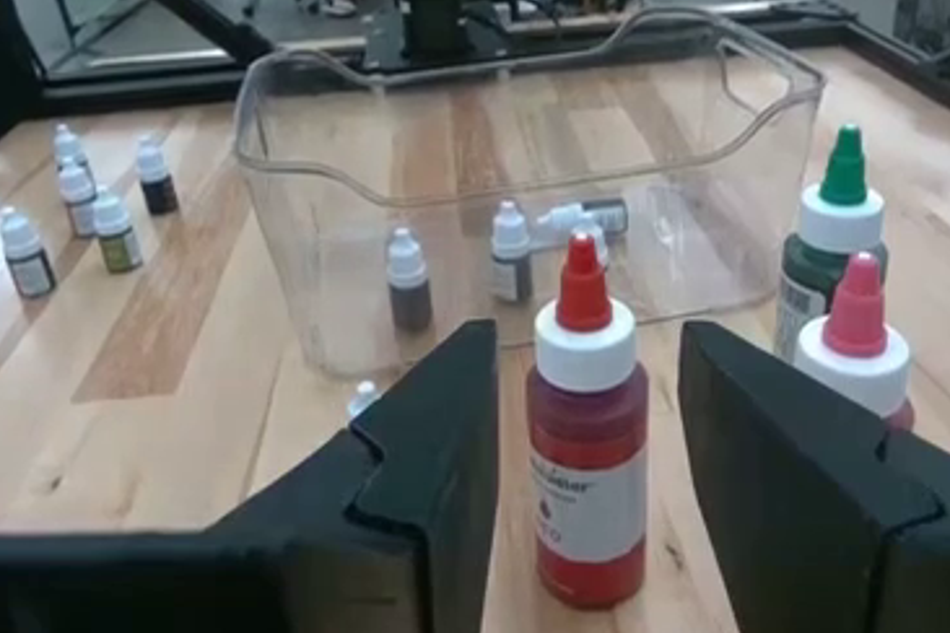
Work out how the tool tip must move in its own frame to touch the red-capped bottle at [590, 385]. right: 1.1 cm; down: 6.6 cm; forward: 9.4 cm
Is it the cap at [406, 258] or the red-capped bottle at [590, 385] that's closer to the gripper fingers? the red-capped bottle
